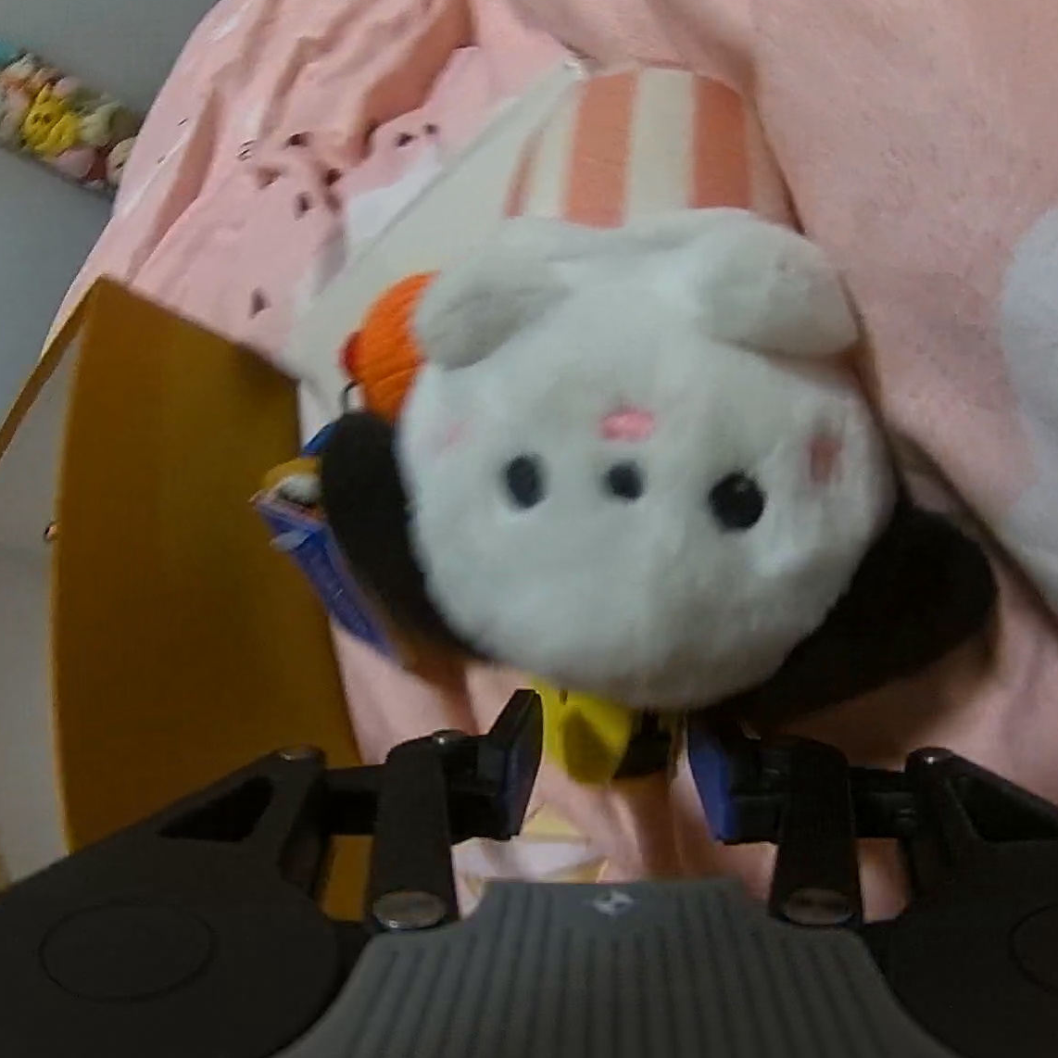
Would a ruler show the white plush cat at 647,467 as wider than 10 cm? -> nope
